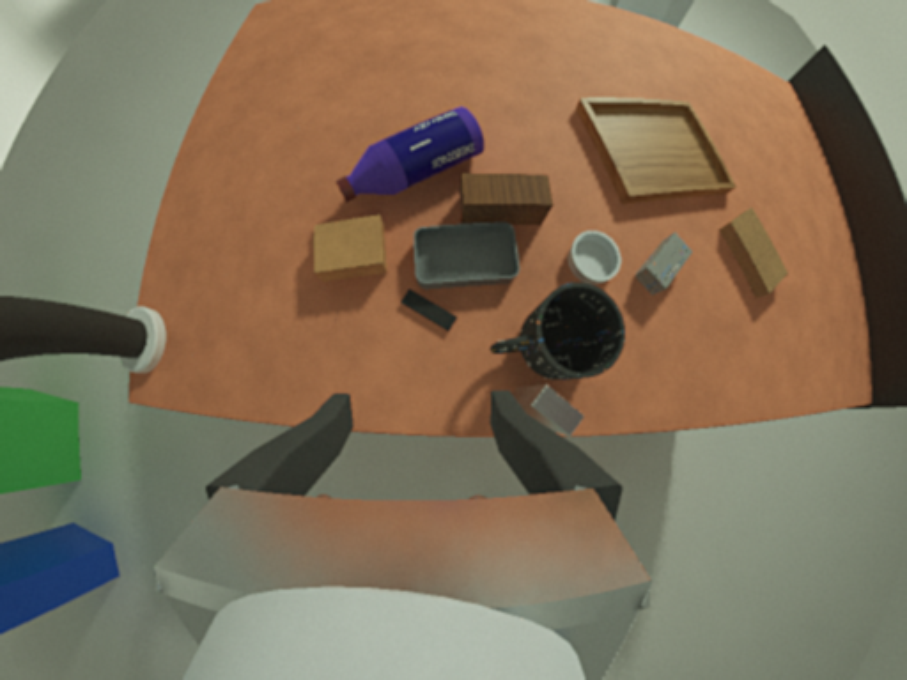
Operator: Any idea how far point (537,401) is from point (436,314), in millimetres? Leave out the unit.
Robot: 166
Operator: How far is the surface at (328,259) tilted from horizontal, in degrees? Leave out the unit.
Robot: 1
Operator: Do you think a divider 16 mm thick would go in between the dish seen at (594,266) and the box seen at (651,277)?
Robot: Yes
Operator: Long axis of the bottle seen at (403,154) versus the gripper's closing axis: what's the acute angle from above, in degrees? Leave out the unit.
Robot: 29
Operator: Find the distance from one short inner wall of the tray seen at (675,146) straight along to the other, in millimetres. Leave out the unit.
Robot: 208
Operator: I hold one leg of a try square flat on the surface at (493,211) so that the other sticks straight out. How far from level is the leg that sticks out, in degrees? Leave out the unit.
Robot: 2
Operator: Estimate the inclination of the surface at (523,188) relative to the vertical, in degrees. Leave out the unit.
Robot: 90
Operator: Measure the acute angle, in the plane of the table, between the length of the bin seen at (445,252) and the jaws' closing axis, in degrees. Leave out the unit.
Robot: 3
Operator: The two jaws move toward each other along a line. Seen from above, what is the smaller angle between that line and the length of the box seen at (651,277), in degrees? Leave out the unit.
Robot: 43
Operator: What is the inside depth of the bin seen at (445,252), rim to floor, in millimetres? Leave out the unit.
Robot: 22
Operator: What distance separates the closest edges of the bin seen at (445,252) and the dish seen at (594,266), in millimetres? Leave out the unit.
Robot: 65
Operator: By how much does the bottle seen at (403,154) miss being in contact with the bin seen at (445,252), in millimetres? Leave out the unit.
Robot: 53
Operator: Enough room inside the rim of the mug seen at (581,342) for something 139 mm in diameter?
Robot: No
